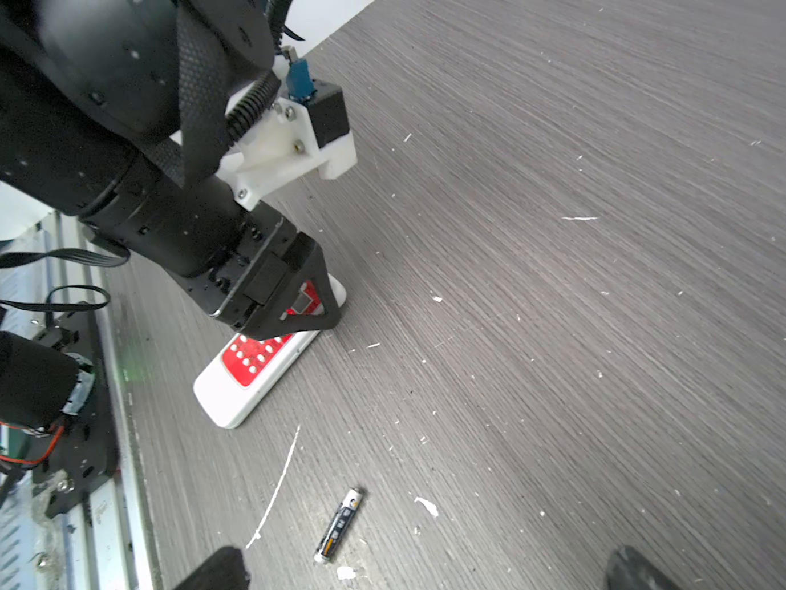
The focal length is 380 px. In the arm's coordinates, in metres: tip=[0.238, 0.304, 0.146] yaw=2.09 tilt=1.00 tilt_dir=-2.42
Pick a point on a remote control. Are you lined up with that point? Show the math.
Remote control: at (253, 369)
Spot straight below the gripper: (498, 568)
Error right in the image: about -0.170 m
Error up in the image: about 0.126 m
Image right, in the arm's axes = (cos(yaw), sin(yaw)) = (cos(2.09), sin(2.09)) = (-0.496, 0.868)
Image up, in the arm's axes = (-sin(yaw), cos(yaw)) = (-0.868, -0.496)
Move = error right * image right + error up * image up = -0.170 * (-0.496, 0.868) + 0.126 * (-0.868, -0.496) = (-0.025, -0.210) m
Target = tip + move = (0.238, 0.304) + (-0.025, -0.210) = (0.213, 0.094) m
Distance to move = sqrt((-0.025)^2 + (-0.210)^2) = 0.211 m
Lined up (within 0.02 m)? 0.211 >= 0.02, so no
